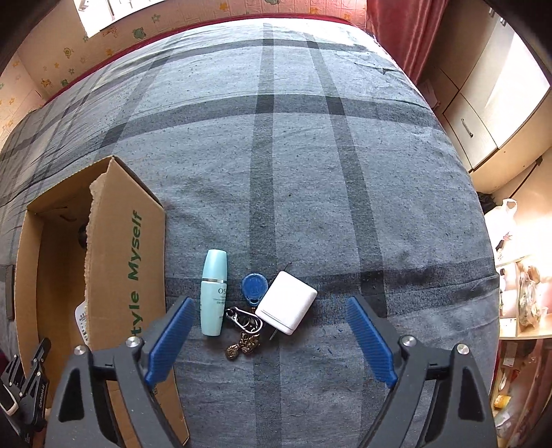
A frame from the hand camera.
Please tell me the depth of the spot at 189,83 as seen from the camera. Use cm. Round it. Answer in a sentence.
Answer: The range from the camera to the spot at 189,83 is 32 cm.
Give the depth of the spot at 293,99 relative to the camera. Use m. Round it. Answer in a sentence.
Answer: Relative to the camera, the spot at 293,99 sits at a depth of 0.29 m.
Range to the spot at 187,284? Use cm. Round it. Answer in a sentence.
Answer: In this image, the depth of the spot at 187,284 is roughly 21 cm.
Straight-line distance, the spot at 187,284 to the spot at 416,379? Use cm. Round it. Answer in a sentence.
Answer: The direct distance between the spot at 187,284 and the spot at 416,379 works out to 22 cm.
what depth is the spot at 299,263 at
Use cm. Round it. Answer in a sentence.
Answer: The range from the camera to the spot at 299,263 is 22 cm.
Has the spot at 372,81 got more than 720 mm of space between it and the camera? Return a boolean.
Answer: false
